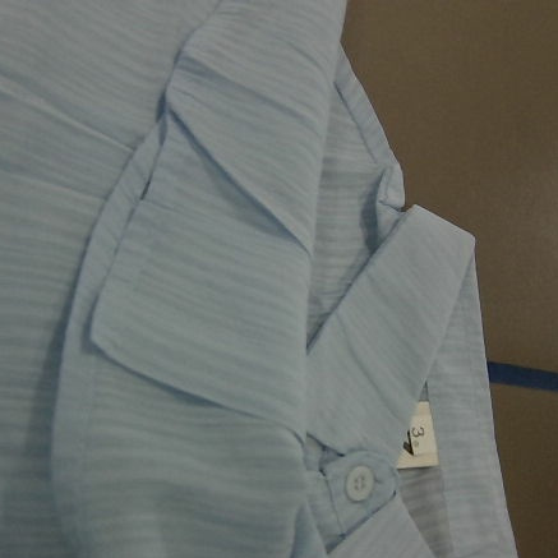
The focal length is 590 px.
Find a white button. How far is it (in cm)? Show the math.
Location: (361, 478)
Opposite edges: (360, 466), (360, 501)
Span in pixels = 501 − 466 = 35 px
True span ≈ 1.2 cm
Depth = focal length × true span / span in pixels = 590 × 1.2 / 35 = 20.2 cm
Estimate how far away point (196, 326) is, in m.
0.19
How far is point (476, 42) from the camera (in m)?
0.33
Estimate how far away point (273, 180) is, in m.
0.23
